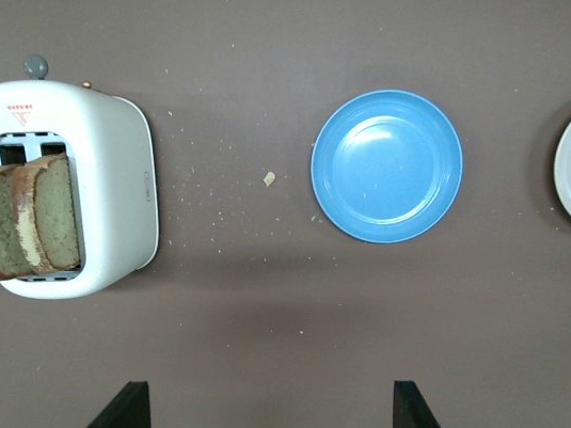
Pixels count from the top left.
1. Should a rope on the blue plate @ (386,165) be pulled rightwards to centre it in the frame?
No
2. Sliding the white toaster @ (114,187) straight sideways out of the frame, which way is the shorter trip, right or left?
Left
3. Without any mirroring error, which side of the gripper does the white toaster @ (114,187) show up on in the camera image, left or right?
Left
